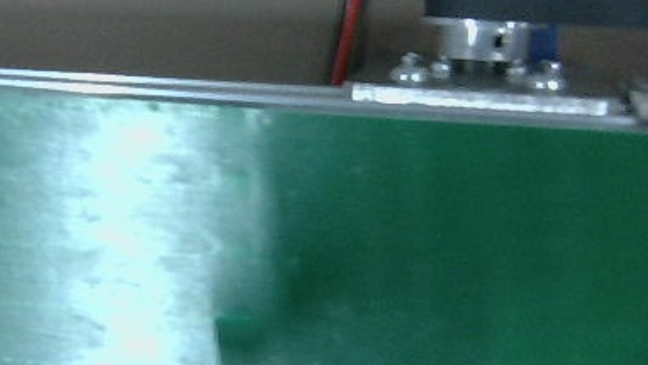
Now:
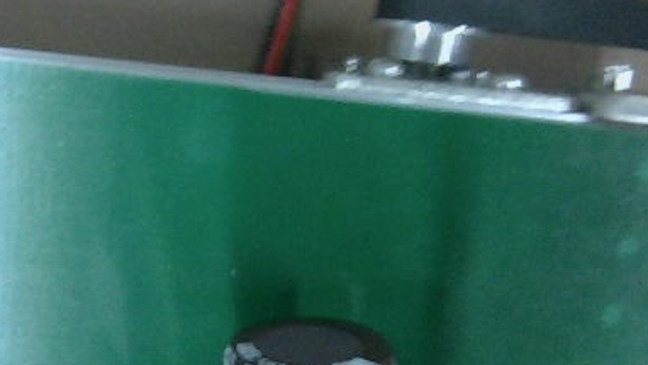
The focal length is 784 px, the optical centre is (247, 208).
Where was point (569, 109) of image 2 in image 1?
[611, 112]
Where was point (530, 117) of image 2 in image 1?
[566, 124]
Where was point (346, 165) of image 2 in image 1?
[366, 179]
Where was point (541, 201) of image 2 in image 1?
[582, 214]
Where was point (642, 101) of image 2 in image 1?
out of view
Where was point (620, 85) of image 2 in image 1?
out of view
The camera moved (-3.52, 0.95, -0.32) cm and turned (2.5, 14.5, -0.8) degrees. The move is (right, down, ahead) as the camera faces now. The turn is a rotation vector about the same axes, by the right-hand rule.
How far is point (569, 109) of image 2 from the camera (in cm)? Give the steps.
In image 1: (611, 112)
Lens distortion: small
With the camera's turn undone = (611, 112) rotated by (-2.5, -14.5, 0.8) degrees = (391, 156)
Shift in x = 391 − 569 = -178 px
Pixels from centre = 391 − 247 = 144 px
Depth = (focal length × move right − pixels from centre × move ahead) / shift = (784 × (-3.52) − 144 × (-0.32)) / (-178) = (-2759.68 − (-46.08)) / (-178) = -2713.6 / (-178) = 15.2 cm
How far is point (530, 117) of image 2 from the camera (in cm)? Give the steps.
In image 1: (566, 124)
Lens distortion: small
With the camera's turn undone = (566, 124) rotated by (-2.5, -14.5, 0.8) degrees = (352, 166)
Shift in x = 352 − 530 = -178 px
Pixels from centre = 352 − 247 = 105 px
Depth = (focal length × move right − pixels from centre × move ahead) / shift = (784 × (-3.52) − 105 × (-0.32)) / (-178) = (-2759.68 − (-33.6)) / (-178) = -2726.08 / (-178) = 15.3 cm
